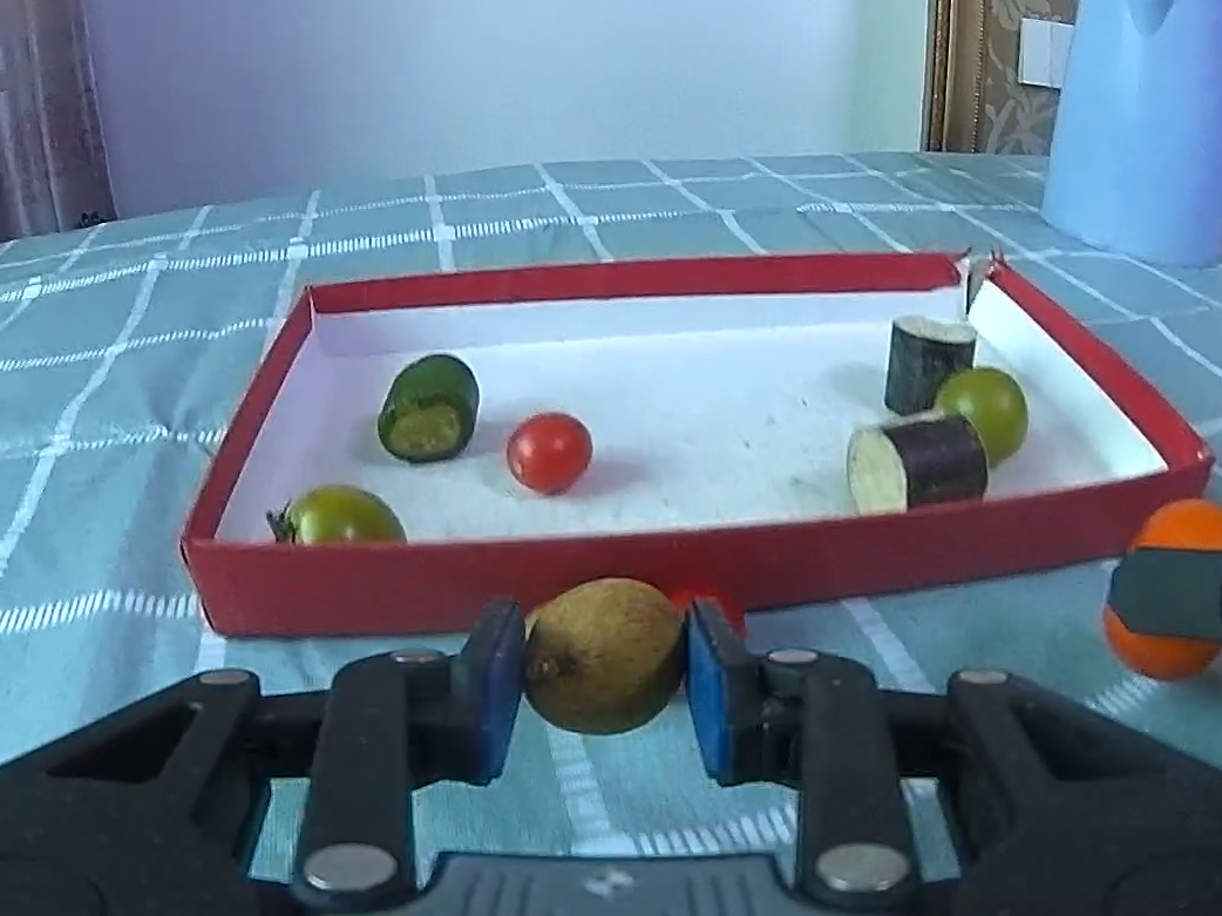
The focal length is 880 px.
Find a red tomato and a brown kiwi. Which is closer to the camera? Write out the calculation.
Red tomato: at (550, 448), depth ≈ 27.4 cm
Brown kiwi: at (603, 644), depth ≈ 13.8 cm
Depths: 13.8 < 27.4
Closer to the camera: brown kiwi
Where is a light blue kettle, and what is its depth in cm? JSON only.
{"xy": [1144, 147], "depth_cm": 50.3}
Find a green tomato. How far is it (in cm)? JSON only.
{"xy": [986, 395], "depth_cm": 28.5}
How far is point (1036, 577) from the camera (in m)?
0.24
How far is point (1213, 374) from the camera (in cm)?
36.4
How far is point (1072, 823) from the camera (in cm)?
6.0
